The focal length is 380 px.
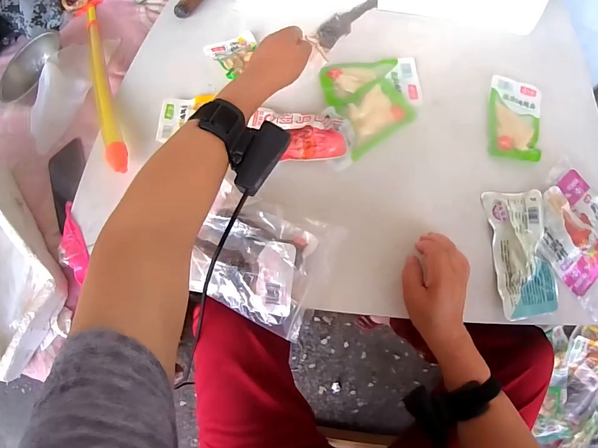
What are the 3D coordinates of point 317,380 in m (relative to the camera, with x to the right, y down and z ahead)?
(0.033, 0.359, 0.827)

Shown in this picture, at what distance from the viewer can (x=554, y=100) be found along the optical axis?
1.549ft

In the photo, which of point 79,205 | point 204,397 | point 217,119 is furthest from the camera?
point 79,205

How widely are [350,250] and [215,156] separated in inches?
7.60

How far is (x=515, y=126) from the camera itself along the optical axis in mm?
464

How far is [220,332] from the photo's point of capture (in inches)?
17.69

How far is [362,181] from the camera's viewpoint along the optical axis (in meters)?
0.468

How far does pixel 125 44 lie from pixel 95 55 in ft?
0.221

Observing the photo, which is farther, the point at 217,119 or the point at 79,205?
the point at 79,205

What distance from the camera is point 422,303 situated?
0.360m

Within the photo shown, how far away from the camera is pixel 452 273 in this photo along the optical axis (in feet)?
1.203

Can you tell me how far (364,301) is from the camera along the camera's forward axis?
0.431m

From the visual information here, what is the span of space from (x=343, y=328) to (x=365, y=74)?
57.2 cm

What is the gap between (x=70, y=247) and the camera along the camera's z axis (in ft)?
1.548

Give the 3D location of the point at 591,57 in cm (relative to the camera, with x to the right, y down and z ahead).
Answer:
(87.7, -52.6, 84.0)

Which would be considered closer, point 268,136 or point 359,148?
point 268,136

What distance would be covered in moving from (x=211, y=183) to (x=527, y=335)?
46.1 centimetres

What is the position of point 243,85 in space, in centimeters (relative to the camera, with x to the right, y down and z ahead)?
(-6.0, -13.9, 36.9)

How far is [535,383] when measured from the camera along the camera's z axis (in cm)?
40.4

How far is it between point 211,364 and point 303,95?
1.204ft

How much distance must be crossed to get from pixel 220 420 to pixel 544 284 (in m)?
0.426

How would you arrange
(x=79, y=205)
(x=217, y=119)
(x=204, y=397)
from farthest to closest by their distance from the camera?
(x=79, y=205), (x=204, y=397), (x=217, y=119)
